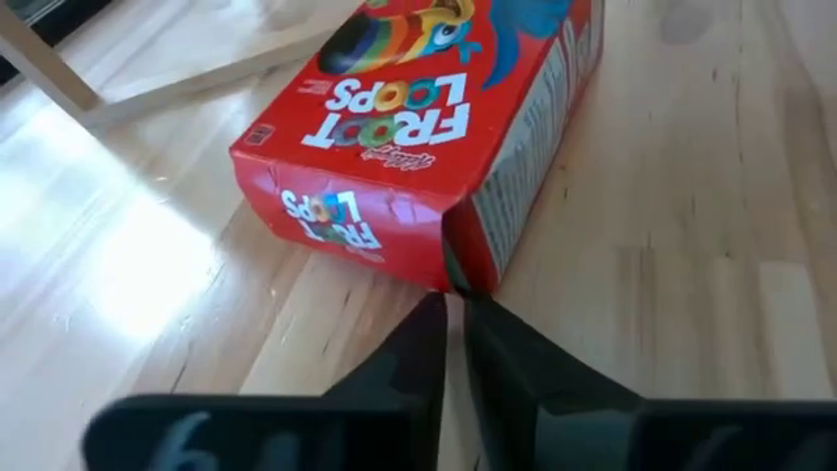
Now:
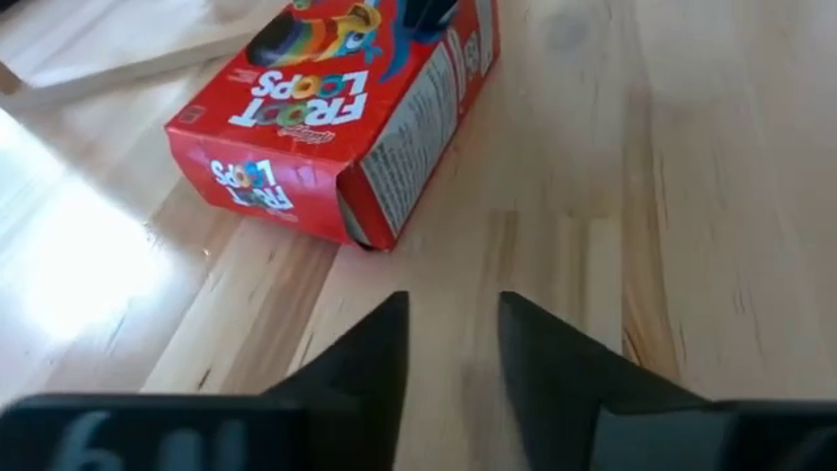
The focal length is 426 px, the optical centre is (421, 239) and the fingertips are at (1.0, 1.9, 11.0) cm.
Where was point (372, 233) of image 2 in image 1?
[474, 277]
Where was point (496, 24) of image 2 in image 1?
[603, 10]
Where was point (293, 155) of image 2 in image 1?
[384, 185]
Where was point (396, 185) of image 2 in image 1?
[507, 218]
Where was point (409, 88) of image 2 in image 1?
[526, 97]
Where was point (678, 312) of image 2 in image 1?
out of view
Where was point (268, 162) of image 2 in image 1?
[352, 194]
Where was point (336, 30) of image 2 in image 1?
[421, 25]
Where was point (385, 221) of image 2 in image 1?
[492, 263]
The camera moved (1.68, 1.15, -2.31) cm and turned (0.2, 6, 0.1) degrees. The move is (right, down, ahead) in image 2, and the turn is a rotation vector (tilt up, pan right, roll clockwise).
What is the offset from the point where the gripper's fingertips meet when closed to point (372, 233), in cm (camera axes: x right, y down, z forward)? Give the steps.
Same point in image 1: (474, 277)
Lens distortion: small
Without the rotation = (474, 277) rotated by (-0.2, -6, -0.1) degrees = (429, 278)
Shift in x = 429 - 372 = 57 px
Pixels from centre = 429 - 421 = 8 px
Depth = (focal length × move right - pixels from centre × move ahead) / shift = (426 × 1.68 - 8 × (-2.31)) / 57 = (715.68 - (-18.48)) / 57 = 734.16 / 57 = 12.9 cm
Right of the camera = (x - centre x) × depth / focal length = (372 - 421) × 12.9 / 426 = -1.5 cm
Down from the camera = (y - centre y) × depth / focal length = (233 - 239) × 12.9 / 426 = -0.2 cm
From the fingertips = (right, down, depth) - fingertips = (-1.5, -0.2, 12.9) - (1.0, 1.9, 11.0) = (-2.5, -2.1, 1.9) cm
Between the fingers? no
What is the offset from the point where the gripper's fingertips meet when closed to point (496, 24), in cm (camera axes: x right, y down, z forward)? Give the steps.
Same point in image 1: (603, 10)
Lens distortion: small
Without the rotation = (603, 10) rotated by (-0.2, -6, -0.1) degrees = (552, 20)
Shift in x = 552 - 496 = 56 px
Pixels from centre = 552 - 421 = 131 px
Depth = (focal length × move right - pixels from centre × move ahead) / shift = (426 × 1.68 - 131 × (-2.31)) / 56 = (715.68 - (-302.61)) / 56 = 1018.29 / 56 = 18.2 cm
Right of the camera = (x - centre x) × depth / focal length = (496 - 421) × 18.2 / 426 = 3.2 cm
Down from the camera = (y - centre y) × depth / focal length = (24 - 239) × 18.2 / 426 = -9.2 cm
From the fingertips = (right, down, depth) - fingertips = (3.2, -9.2, 18.2) - (1.0, 1.9, 11.0) = (2.2, -11.1, 7.2) cm
Between the fingers? no
